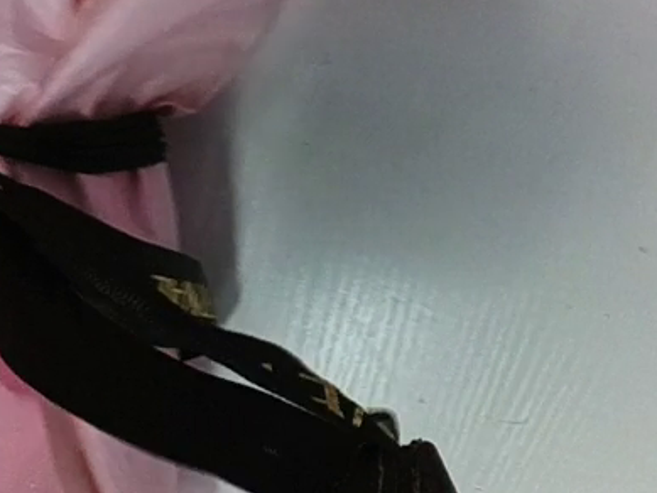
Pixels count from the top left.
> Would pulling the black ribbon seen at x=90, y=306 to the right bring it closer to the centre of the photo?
yes
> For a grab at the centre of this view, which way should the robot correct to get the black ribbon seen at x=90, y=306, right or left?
left
